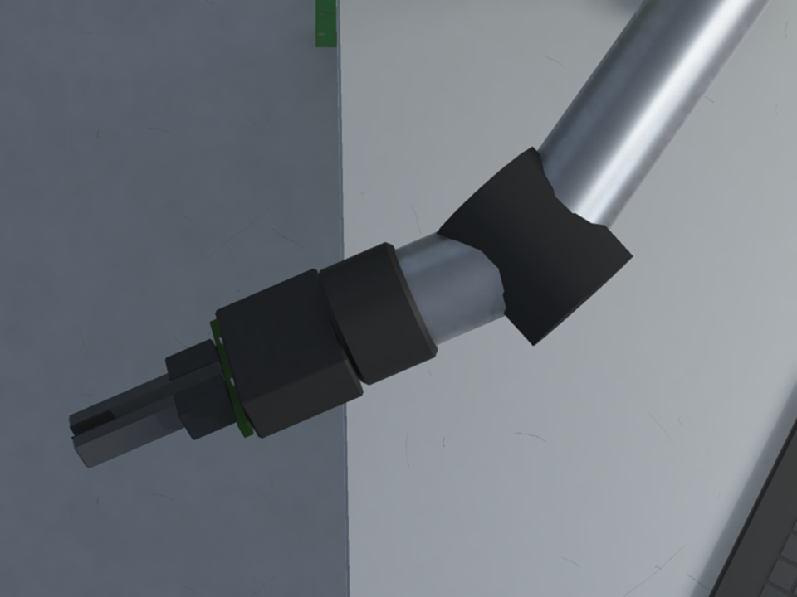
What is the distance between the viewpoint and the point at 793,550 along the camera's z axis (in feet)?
4.867

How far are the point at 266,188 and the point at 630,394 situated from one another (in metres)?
0.859

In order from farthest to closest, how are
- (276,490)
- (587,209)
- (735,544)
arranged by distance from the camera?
(276,490) > (735,544) > (587,209)

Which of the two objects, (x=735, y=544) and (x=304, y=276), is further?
(x=735, y=544)

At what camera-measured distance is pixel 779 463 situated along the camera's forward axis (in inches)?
58.77

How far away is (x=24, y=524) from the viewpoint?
2.234 metres

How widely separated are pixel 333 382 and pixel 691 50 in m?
0.261

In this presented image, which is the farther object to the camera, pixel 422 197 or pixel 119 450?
pixel 422 197

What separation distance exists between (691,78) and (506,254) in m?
0.139

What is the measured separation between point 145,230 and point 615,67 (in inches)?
45.67

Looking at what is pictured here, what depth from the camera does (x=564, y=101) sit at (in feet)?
5.040

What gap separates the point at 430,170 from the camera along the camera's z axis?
152.5 cm

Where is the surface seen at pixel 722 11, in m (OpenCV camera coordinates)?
(0.174, -0.154, 1.184)

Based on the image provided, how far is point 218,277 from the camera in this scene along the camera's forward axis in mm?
2279

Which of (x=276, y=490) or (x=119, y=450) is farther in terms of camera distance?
(x=276, y=490)

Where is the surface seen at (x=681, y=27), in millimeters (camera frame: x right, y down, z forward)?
(151, -145, 1181)

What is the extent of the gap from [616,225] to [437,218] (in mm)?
124

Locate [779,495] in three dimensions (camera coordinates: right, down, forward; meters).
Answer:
(0.256, 0.133, 1.489)

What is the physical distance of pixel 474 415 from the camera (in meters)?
1.501

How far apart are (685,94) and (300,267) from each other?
113.0 centimetres

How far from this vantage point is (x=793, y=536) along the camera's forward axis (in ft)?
4.871

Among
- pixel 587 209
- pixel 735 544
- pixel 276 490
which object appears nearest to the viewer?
pixel 587 209

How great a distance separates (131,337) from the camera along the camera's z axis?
226.6 cm
